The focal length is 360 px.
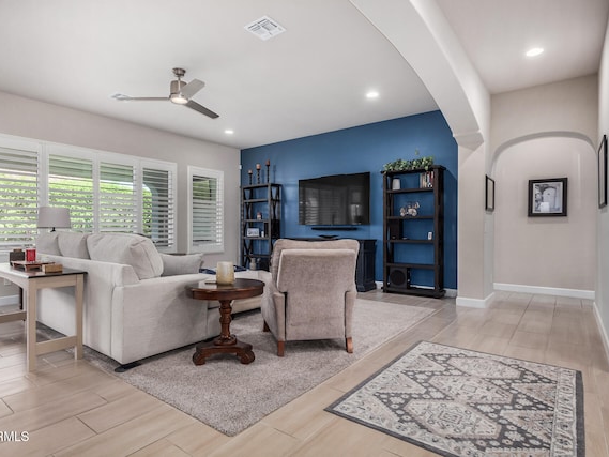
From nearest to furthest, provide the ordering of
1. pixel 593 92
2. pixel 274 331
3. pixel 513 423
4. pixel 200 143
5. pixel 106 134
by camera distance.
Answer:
pixel 513 423 → pixel 274 331 → pixel 593 92 → pixel 106 134 → pixel 200 143

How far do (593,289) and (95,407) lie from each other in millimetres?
6217

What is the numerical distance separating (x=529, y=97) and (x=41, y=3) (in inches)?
216

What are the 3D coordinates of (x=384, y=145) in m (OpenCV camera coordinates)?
(1.38, -1.43, 6.26)

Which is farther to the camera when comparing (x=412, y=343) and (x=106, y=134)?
(x=106, y=134)

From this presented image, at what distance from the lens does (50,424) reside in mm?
1847

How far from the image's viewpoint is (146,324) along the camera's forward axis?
2.67 meters

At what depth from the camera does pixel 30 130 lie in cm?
498

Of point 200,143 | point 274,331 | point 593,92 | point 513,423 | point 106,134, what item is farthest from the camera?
point 200,143

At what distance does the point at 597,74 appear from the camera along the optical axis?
14.6ft

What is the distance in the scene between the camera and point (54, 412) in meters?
1.96

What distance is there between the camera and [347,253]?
9.39 feet

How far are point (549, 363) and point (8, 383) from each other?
12.6 ft

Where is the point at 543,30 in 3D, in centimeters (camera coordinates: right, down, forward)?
(227, -189, 352)

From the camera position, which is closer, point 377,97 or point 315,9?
point 315,9

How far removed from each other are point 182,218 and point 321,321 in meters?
4.84

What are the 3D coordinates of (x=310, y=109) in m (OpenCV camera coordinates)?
(0.10, -1.84, 5.62)

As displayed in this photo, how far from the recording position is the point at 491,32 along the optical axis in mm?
3560

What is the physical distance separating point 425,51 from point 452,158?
9.25ft

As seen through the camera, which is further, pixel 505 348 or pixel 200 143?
pixel 200 143

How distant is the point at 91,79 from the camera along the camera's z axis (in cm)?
435

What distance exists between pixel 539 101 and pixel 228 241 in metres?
5.96

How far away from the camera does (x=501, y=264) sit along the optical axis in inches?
234
